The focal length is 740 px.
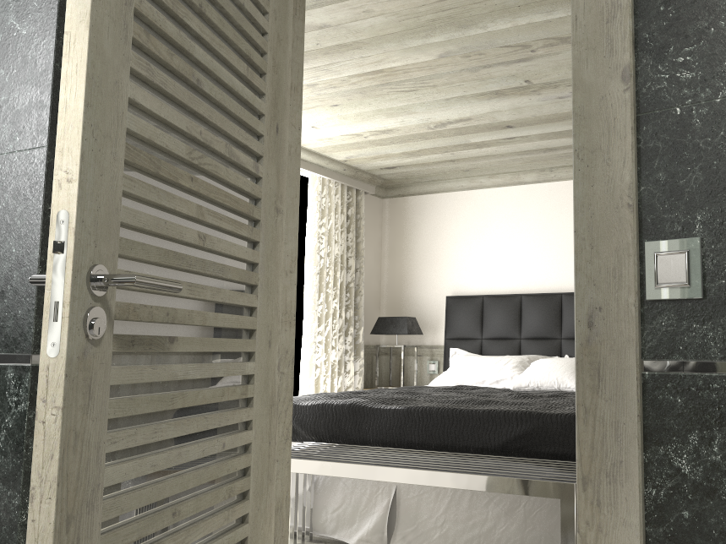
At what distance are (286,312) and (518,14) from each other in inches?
83.0

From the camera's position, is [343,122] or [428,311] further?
[428,311]

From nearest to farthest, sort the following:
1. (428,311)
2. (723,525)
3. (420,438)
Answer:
(723,525) → (420,438) → (428,311)

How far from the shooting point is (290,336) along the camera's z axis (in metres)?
2.52

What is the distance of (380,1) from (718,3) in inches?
93.0

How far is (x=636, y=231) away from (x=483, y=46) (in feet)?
9.11

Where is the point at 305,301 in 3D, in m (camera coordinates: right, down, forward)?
(-0.50, 0.26, 6.69)

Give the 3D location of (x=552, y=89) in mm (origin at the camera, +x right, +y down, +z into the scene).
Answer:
(1230, -1189, 4681)

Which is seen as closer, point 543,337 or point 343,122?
point 343,122

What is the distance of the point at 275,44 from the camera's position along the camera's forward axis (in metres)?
2.41

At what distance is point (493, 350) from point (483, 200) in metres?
1.50

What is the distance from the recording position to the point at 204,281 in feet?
6.51

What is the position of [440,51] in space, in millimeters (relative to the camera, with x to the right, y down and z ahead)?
(444, -1260, 4174)

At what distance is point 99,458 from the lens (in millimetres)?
1518

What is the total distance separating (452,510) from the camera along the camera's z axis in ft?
12.7

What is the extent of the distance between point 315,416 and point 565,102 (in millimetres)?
2644

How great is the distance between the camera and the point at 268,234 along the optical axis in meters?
2.35

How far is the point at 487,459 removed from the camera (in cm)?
361

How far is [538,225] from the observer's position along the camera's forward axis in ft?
22.5

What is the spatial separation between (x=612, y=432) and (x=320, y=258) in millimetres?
5377

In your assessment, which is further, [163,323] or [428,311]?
[428,311]

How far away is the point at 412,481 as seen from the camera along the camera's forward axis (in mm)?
3361

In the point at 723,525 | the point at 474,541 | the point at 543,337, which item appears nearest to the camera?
the point at 723,525
